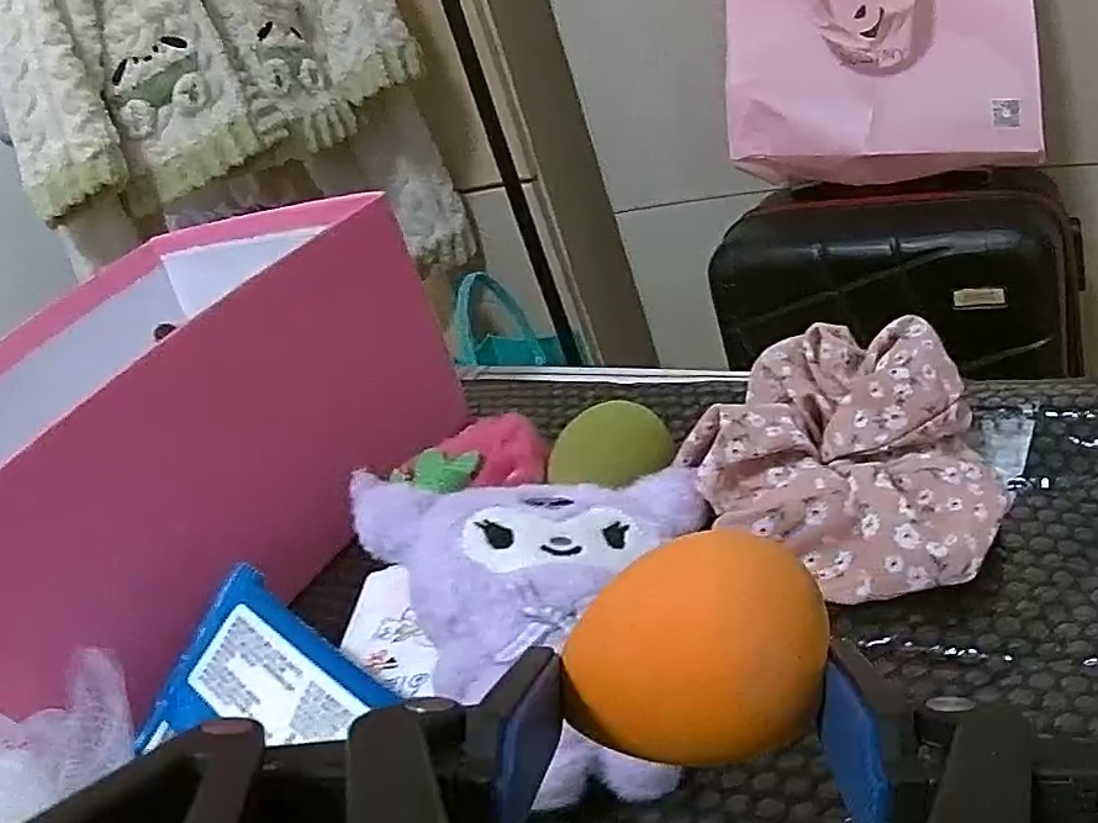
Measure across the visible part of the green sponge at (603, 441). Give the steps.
Actual size ≈ 4.0 cm
Opposite edges: (556, 438), (675, 448)
Size in the image = √((675 - 556)² + (448 - 438)²) = 119 px
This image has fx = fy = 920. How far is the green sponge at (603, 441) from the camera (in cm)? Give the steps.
Depth = focal length × actual size / size in the image = 920 × 4.0 / 119 = 30.9 cm
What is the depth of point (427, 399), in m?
0.377
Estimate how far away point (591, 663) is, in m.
0.138
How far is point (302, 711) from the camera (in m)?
0.215
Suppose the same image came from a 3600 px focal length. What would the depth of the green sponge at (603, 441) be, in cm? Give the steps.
Depth = focal length × actual size / size in the image = 3600 × 4.0 / 119 = 121.0 cm
